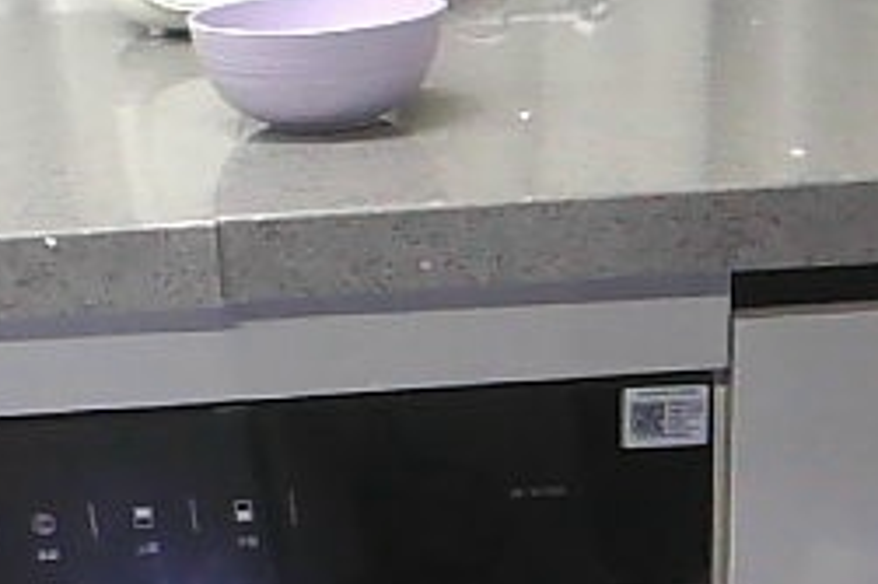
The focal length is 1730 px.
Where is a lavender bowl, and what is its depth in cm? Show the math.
Position in the image: (334, 61)
Edge pixels: (204, 61), (432, 61)
Apparent span = 432 - 204 = 228 px
Actual span ≈ 11.5 cm
Distance from the camera = focal length × actual span / apparent span = 1730 × 11.5 / 228 = 87.3 cm
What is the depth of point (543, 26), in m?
1.160
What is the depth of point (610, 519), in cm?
82.4
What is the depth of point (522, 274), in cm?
76.5
